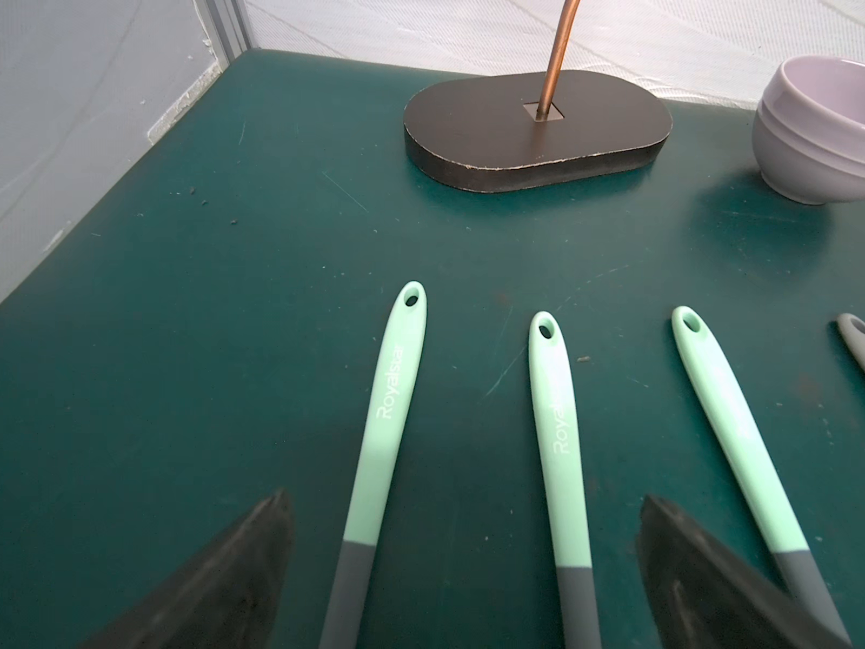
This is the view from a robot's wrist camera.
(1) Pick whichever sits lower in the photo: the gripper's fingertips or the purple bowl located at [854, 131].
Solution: the gripper's fingertips
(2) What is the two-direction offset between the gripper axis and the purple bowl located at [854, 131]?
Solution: right 227 mm, up 82 mm
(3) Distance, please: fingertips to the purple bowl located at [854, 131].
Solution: 295 mm
